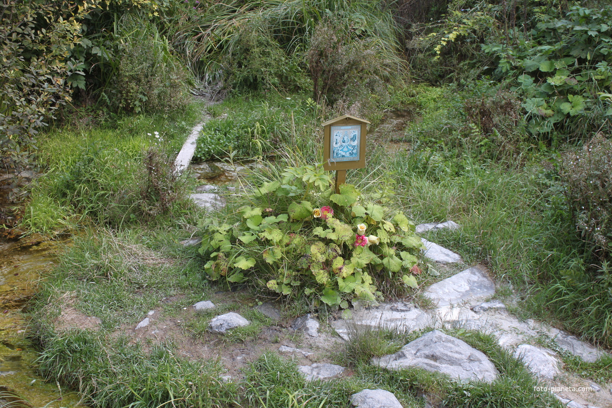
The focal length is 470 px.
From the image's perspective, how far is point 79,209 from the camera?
471 centimetres

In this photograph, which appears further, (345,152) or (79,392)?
(345,152)

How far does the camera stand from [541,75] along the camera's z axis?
6398mm

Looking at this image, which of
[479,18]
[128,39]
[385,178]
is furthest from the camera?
[479,18]

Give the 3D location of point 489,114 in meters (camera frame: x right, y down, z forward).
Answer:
(2.21, -1.09, 5.66)

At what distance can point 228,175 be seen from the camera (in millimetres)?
5770

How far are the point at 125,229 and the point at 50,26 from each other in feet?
11.3

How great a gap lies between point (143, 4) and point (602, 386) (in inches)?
286

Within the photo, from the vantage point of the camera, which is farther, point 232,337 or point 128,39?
point 128,39

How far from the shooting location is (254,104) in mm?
7316

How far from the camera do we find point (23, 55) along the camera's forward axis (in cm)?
592

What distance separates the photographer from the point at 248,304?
339 centimetres

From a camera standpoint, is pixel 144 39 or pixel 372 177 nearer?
pixel 372 177

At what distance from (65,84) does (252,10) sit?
13.6 feet

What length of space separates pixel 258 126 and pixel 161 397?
13.1 ft

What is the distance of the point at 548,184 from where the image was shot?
457cm

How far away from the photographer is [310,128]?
5730 mm

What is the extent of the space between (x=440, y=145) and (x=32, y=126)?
4.57m

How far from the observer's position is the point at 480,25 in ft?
25.5

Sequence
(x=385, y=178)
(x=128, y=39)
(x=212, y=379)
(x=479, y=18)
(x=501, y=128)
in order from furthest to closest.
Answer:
1. (x=479, y=18)
2. (x=128, y=39)
3. (x=501, y=128)
4. (x=385, y=178)
5. (x=212, y=379)

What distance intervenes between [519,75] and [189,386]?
5914mm

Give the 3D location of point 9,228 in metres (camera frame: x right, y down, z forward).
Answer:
(-2.78, 0.23, 4.40)

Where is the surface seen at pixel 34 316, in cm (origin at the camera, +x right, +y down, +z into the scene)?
(-188, 78, 324)
